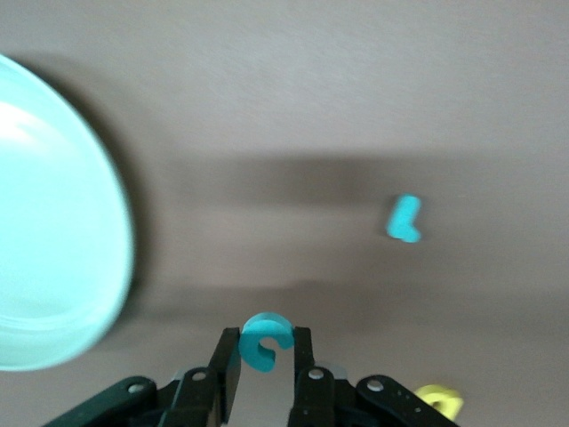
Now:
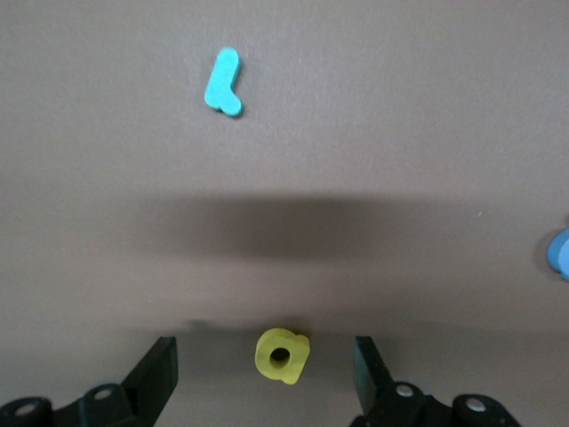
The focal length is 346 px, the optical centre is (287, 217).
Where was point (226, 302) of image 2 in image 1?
[393, 367]
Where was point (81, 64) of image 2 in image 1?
[292, 207]
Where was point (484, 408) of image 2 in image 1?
on the gripper
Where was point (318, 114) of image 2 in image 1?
[474, 235]
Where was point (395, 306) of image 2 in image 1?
[528, 371]
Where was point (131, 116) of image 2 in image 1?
[327, 242]
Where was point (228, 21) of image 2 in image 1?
[406, 172]
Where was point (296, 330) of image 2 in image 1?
[446, 387]
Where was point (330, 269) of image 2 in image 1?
[476, 345]
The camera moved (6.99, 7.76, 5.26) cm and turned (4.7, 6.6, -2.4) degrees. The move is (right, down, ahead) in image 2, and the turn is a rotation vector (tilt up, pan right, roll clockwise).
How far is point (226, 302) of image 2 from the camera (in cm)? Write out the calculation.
Same point in image 1: (393, 367)
Lens distortion: small
Without the rotation = (393, 367) rotated by (-4.7, -6.6, 2.4) degrees = (347, 401)
Parallax in x = 347 - 226 = 121 px
Pixels from centre = 347 - 287 = 60 px
Depth = (focal length · move right - pixels from centre · move ahead) / parallax = (346 · 6.99 - 60 · 5.26) / 121 = (2418.54 - 315.6) / 121 = 2102.94 / 121 = 17.4 cm
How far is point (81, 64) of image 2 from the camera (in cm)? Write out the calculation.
Same point in image 1: (292, 207)
Lens distortion: small
Without the rotation = (292, 207) rotated by (-4.7, -6.6, 2.4) degrees = (252, 235)
Parallax in x = 252 - 81 = 171 px
Pixels from centre = 252 - 287 = -35 px
Depth = (focal length · move right - pixels from centre · move ahead) / parallax = (346 · 6.99 - (-35) · 5.26) / 171 = (2418.54 - (-184.1)) / 171 = 2602.64 / 171 = 15.2 cm
